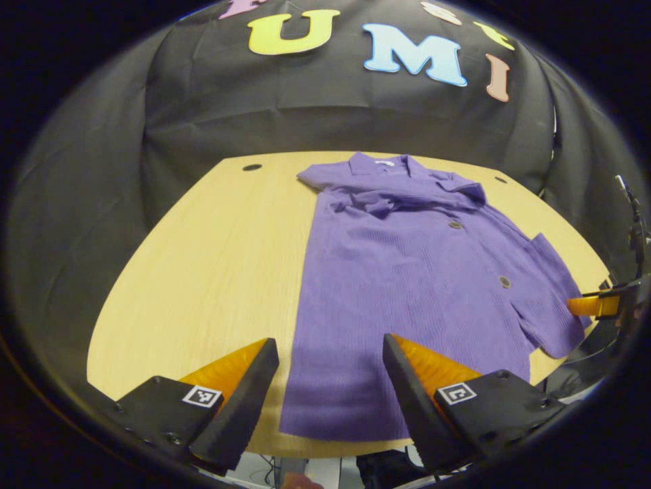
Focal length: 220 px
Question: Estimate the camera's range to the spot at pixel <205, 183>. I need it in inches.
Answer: Its depth is about 22.1 inches.

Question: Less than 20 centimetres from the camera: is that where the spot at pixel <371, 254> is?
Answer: No

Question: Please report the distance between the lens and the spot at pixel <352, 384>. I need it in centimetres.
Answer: I'd say 15.9 centimetres.

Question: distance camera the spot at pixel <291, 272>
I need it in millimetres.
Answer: Maybe 279 millimetres.

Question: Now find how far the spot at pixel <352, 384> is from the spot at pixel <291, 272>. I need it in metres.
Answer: 0.173 metres or so.

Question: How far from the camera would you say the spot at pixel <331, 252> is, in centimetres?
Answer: I'd say 30.7 centimetres.

